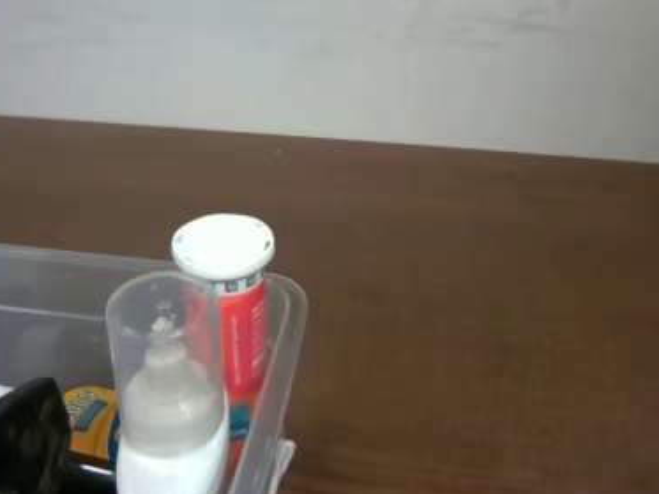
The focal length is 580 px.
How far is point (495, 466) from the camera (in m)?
0.279
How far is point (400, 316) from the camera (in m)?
0.375
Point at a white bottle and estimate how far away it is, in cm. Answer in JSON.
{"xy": [168, 380], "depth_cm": 15.6}
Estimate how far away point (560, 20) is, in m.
0.552
